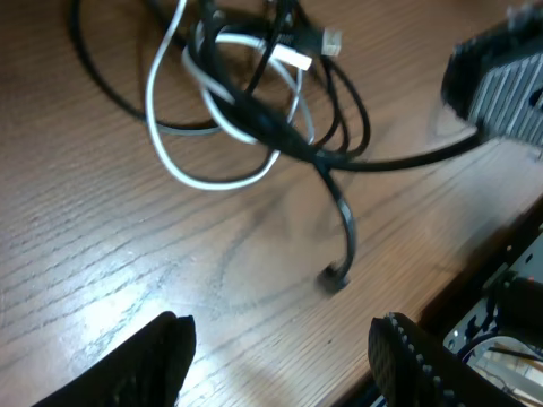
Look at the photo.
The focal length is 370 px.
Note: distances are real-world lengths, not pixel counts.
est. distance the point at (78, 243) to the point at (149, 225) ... 38 mm
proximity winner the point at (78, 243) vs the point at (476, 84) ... the point at (476, 84)
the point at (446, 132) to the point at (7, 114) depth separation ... 163 mm
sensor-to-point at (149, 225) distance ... 216 mm
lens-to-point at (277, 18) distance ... 228 mm
